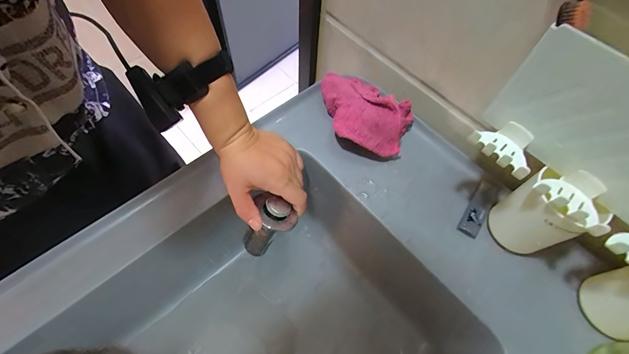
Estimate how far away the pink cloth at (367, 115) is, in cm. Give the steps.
Opposite edges: (320, 84), (412, 123)
Physical size: about 13.3 cm
Apparent size = sqrt((412 - 320)^2 + (123 - 84)^2) = 100 px
Focal length: about 310 px
Distance = focal length * physical size / apparent size = 310 * 13.3 / 100 = 41.2 cm
